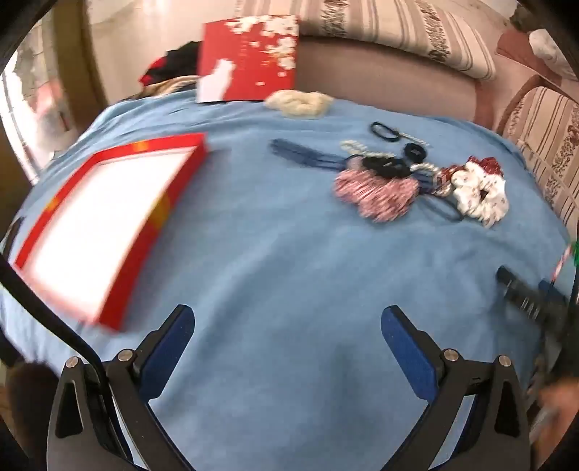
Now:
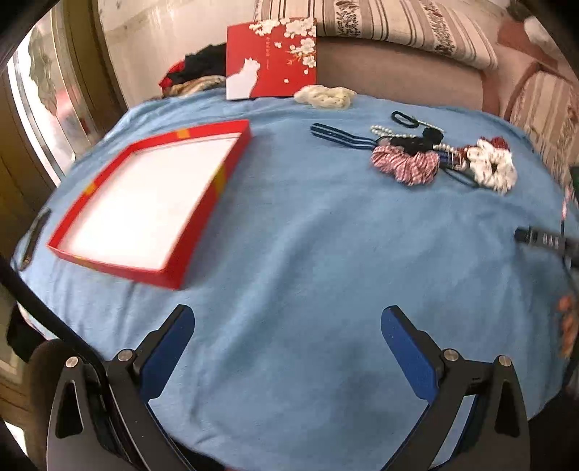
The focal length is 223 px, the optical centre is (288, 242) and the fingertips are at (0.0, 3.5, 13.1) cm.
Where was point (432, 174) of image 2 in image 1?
[407, 205]
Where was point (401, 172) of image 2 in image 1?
[366, 206]
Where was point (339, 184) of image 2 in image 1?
[294, 215]
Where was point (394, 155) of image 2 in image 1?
[362, 183]
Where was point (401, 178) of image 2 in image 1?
[365, 213]
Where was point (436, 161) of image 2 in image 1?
[414, 189]
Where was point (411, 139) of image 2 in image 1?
[386, 160]
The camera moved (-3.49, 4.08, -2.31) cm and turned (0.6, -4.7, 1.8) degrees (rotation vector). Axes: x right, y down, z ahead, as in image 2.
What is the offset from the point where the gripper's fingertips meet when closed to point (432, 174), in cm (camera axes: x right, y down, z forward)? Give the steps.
In image 1: (407, 205)
Lens distortion: too large to triangulate
Depth ≈ 21.8 cm
Right of the camera ≈ 17.4 cm
Down from the camera ≈ -8.1 cm
Offset = (right, down, depth) - fingertips = (17.4, -8.1, 21.8) - (0.0, 3.5, 13.1) = (17.4, -11.6, 8.7) cm
Between the fingers? no
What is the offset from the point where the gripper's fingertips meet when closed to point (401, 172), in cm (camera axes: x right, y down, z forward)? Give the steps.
In image 1: (366, 206)
Lens distortion: too large to triangulate
Depth ≈ 21.4 cm
Right of the camera ≈ 12.4 cm
Down from the camera ≈ -7.6 cm
Offset = (right, down, depth) - fingertips = (12.4, -7.6, 21.4) - (0.0, 3.5, 13.1) = (12.4, -11.1, 8.3) cm
Between the fingers? no
